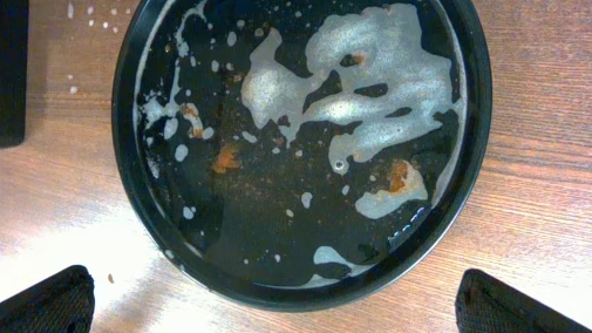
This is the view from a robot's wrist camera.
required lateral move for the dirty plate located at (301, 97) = right
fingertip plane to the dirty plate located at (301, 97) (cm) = 26.0
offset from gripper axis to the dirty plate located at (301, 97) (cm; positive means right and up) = 2.4, -3.1
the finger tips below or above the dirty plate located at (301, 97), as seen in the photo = below
